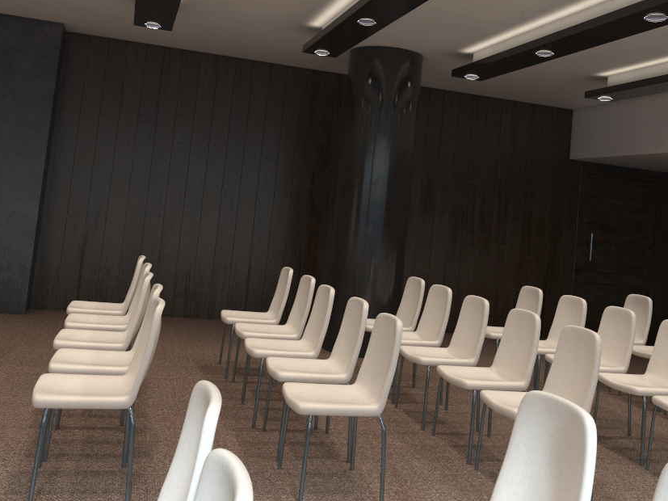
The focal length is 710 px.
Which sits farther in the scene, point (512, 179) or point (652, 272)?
point (652, 272)

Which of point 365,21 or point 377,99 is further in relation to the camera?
point 377,99

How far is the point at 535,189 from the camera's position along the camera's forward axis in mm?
9664

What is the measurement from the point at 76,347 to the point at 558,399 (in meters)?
3.02

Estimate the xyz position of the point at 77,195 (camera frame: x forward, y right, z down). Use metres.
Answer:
(7.98, -2.92, -0.63)

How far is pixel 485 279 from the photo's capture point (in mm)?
9550

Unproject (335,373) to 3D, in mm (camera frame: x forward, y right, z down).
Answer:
(4324, 8, 718)

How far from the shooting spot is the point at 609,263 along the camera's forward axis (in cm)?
1011

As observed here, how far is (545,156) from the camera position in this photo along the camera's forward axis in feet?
31.7

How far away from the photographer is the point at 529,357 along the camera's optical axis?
4.64 meters

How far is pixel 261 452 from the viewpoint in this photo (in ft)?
14.0

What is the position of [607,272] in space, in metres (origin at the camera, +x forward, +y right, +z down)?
(10.12, 3.83, 0.29)

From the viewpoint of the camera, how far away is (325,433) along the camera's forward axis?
15.6 feet

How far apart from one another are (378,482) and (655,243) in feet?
25.4

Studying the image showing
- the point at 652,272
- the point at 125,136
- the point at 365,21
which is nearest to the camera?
the point at 365,21

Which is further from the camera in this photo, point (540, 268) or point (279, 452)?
point (540, 268)

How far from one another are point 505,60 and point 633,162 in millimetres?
4072

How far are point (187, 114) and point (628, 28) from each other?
508 centimetres

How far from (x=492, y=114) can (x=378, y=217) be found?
3153mm

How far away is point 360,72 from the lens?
7192mm

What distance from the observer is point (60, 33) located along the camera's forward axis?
24.3ft

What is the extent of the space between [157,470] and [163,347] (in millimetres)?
3028

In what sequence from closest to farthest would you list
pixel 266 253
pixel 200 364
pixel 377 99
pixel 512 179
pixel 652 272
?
1. pixel 200 364
2. pixel 377 99
3. pixel 266 253
4. pixel 512 179
5. pixel 652 272
